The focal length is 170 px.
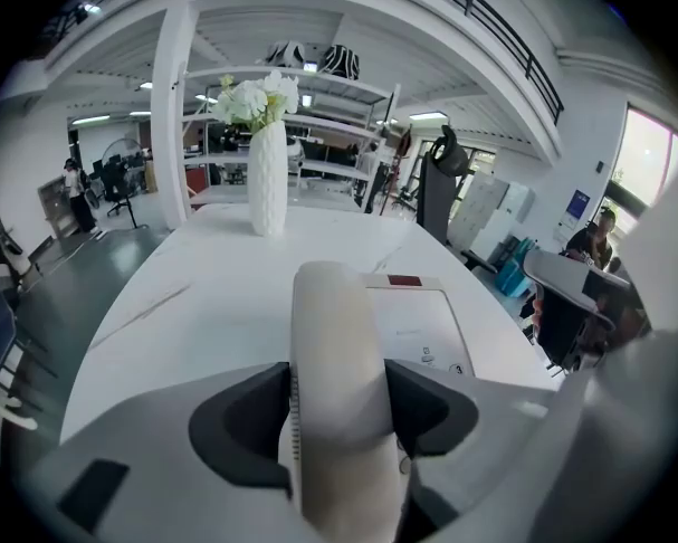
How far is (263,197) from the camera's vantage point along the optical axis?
255 mm

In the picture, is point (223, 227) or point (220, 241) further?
point (223, 227)

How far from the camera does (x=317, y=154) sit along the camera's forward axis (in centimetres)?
198.4

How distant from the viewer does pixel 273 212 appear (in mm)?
280

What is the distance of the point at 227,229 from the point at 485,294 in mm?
577

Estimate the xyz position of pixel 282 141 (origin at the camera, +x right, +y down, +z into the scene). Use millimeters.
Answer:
(-90, -210, 224)

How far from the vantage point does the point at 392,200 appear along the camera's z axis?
505.9 centimetres

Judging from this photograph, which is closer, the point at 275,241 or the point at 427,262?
the point at 275,241

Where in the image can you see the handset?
[333, 324]

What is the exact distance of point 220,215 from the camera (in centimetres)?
34.6

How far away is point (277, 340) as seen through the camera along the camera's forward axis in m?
0.163

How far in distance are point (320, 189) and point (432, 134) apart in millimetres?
4133

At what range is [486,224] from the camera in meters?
2.631

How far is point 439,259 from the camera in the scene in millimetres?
387

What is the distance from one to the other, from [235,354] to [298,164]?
1.610 metres

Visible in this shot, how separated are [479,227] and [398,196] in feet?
9.246

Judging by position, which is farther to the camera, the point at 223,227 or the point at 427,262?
the point at 427,262

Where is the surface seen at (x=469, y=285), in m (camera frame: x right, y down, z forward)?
(0.297, 0.030, 0.327)
